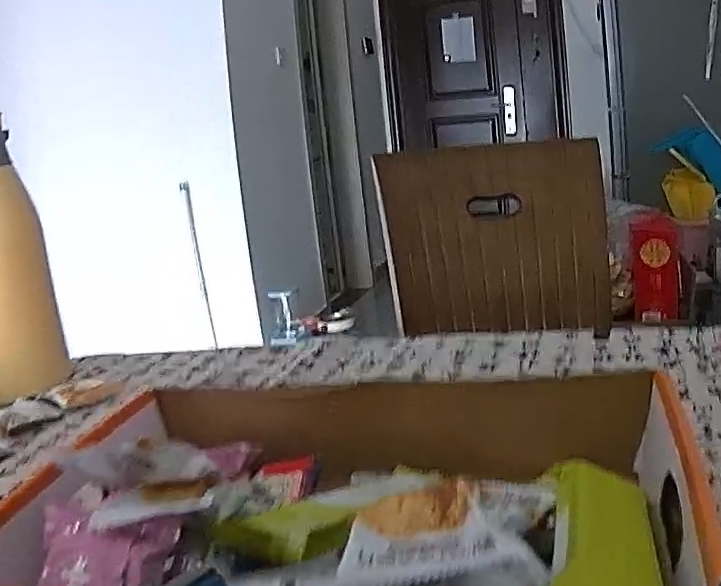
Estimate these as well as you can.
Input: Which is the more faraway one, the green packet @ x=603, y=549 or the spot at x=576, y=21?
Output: the spot at x=576, y=21
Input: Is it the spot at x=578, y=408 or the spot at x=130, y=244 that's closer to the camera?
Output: the spot at x=578, y=408
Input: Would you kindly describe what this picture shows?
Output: An open cardboard box of colourful wrapped packets sits on a patterned tabletop, with a brown chair and a dark door behind it.
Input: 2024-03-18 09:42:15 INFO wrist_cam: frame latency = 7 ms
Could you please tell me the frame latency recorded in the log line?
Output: 7 ms
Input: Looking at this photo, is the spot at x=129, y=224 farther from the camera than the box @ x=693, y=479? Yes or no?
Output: yes
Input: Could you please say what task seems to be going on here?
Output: The gripper seems to be over an open box of snacks, perhaps to pick one out or put one in, though no action is clearly visible.
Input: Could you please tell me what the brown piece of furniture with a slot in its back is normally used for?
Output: Sitting on
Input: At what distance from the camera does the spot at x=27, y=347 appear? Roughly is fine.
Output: 0.7 m
